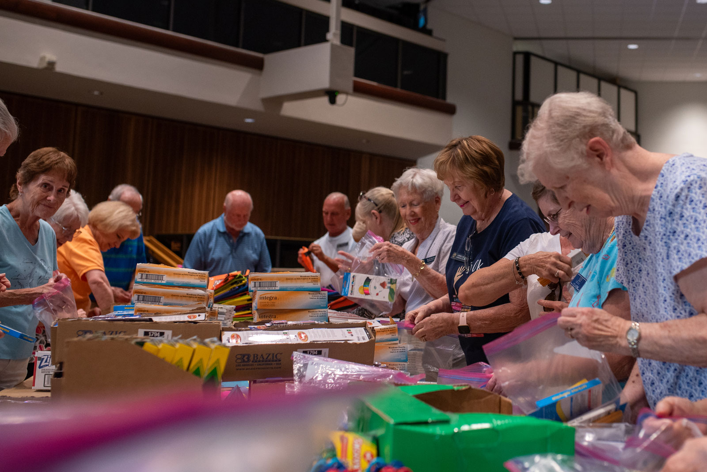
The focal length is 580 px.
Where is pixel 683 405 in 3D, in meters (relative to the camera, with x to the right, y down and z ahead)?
(0.60, 0.31, 1.04)

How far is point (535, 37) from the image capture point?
37.6 ft

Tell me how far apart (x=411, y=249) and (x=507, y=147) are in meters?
9.23

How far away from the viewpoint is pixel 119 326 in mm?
1586

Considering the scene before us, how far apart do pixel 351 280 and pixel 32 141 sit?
21.1ft

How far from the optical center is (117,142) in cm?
801

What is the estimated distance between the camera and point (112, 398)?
3.44 ft

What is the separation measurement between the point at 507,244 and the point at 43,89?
22.0 ft

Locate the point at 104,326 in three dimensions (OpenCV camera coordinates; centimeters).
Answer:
(-68, 25, 158)

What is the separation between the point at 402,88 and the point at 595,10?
11.5 feet

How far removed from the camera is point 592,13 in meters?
9.77

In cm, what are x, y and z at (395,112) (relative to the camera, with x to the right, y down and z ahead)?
(66, -195, 915)

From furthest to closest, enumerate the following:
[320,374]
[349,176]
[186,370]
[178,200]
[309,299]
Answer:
[349,176] → [178,200] → [309,299] → [320,374] → [186,370]

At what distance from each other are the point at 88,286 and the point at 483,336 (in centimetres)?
240

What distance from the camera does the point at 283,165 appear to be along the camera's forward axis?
9.66 metres

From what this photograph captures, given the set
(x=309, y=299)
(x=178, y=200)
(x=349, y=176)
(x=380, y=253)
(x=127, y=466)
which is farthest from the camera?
(x=349, y=176)

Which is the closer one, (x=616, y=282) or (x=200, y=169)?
(x=616, y=282)

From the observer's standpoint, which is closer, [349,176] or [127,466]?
[127,466]

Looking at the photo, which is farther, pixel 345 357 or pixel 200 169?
pixel 200 169

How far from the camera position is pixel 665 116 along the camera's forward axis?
13.3 m

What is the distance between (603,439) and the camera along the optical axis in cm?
106

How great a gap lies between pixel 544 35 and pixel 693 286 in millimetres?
11337

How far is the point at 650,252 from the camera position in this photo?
1.24 metres
